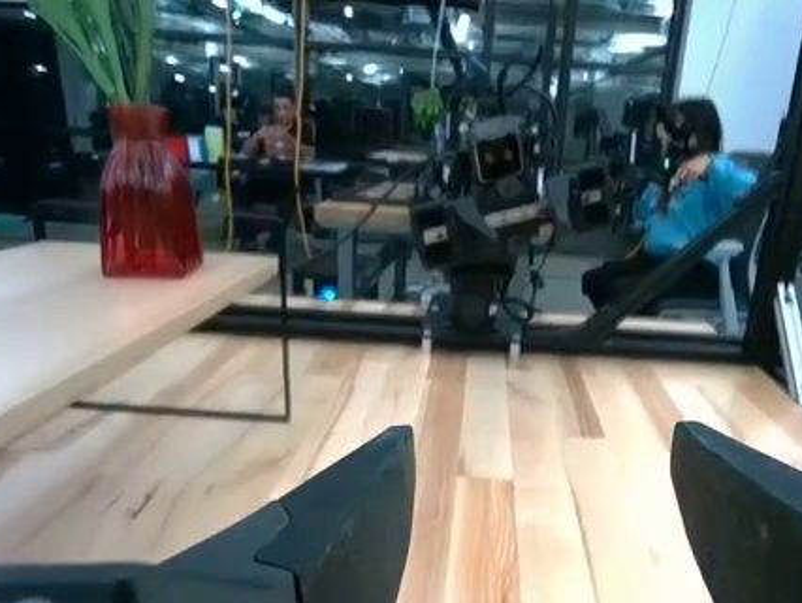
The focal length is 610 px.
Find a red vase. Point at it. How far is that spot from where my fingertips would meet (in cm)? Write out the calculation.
Where the fingertips would meet: at (549, 451), depth ≈ 11.0 cm
Red vase: at (147, 204), depth ≈ 40.1 cm
Ahead = object depth − fingertip depth = 40.1 − 11.0 = 29.1 cm
Right of the fingertips ≈ -23.9 cm
Down from the fingertips ≈ -11.2 cm
Distance = √(ahead² + right² + down²) = √(29.1² + (-23.9)² + (-11.2)²) = 39.3 cm
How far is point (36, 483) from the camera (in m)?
0.431
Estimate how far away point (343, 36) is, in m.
4.243
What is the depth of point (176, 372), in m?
0.636
